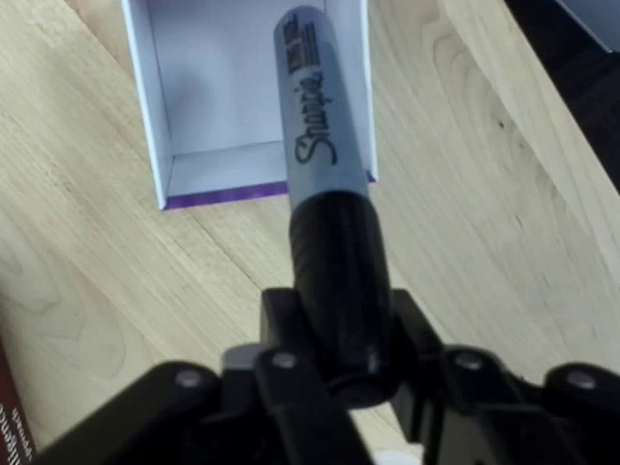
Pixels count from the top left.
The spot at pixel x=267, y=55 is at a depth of 12.1in.
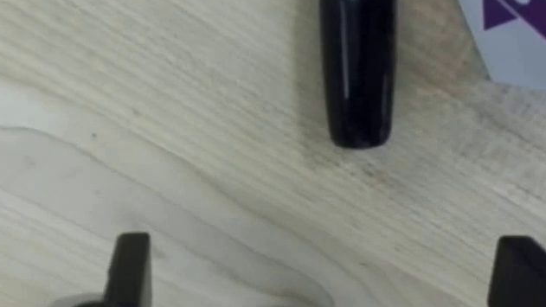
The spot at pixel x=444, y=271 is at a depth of 9.6in.
